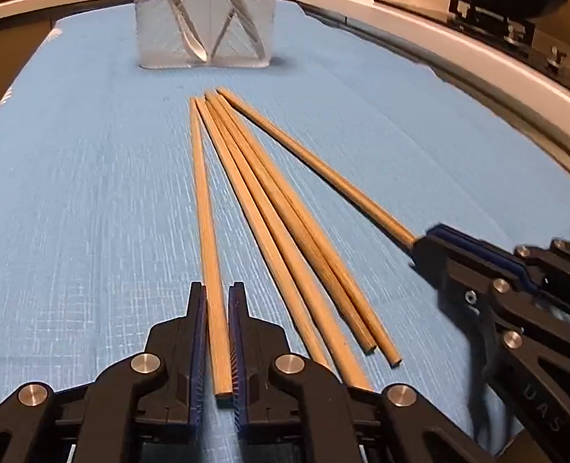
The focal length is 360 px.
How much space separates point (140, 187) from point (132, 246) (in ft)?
0.147

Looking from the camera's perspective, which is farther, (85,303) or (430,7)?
(430,7)

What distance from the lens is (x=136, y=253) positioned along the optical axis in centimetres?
14.8

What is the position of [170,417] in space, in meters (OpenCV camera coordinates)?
(-0.022, 0.039, 0.065)

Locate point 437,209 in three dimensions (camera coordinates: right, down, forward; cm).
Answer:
(9.1, -1.1, 20.3)

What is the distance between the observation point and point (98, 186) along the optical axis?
178mm

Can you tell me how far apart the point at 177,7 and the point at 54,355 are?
0.328m

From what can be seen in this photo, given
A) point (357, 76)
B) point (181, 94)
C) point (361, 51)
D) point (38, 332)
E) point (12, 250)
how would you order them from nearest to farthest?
point (38, 332), point (12, 250), point (181, 94), point (357, 76), point (361, 51)

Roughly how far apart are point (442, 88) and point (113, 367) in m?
0.447

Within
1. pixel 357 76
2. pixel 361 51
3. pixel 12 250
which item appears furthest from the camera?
pixel 361 51

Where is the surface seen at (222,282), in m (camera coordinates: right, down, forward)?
(-0.025, 0.021, 0.145)

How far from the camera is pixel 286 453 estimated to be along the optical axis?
0.098 metres

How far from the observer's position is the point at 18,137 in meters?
0.204

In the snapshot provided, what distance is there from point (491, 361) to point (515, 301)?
25 mm

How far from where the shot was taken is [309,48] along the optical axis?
436 millimetres

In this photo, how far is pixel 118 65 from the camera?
0.330 metres

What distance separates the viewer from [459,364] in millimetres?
129

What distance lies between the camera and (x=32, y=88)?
272 mm

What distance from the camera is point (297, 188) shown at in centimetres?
19.9

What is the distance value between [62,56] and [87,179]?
0.298 metres

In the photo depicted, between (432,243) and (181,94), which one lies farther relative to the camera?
(181,94)

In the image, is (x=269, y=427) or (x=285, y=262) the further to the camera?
(x=285, y=262)

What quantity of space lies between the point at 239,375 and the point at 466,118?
35.1 centimetres
